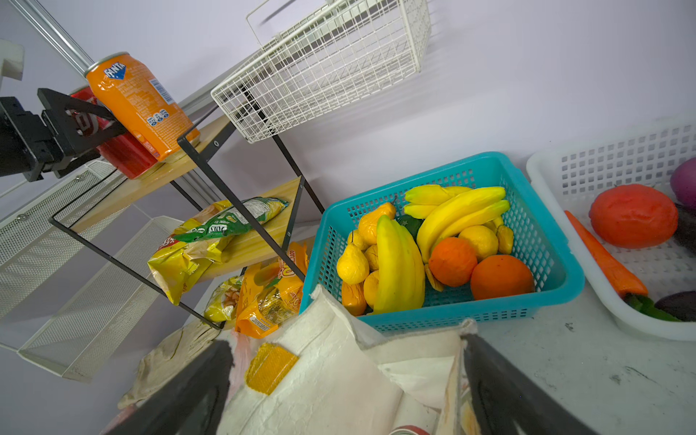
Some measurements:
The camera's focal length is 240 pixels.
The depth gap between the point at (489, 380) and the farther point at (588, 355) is 20.5 cm.
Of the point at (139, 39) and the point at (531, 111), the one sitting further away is the point at (139, 39).
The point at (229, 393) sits 39.1 cm from the camera.
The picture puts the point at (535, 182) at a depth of 34.3 cm.
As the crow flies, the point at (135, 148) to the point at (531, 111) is 59.2 cm.
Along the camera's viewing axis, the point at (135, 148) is 33.8 cm out.
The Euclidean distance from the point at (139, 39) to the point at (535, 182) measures 76.0 cm.
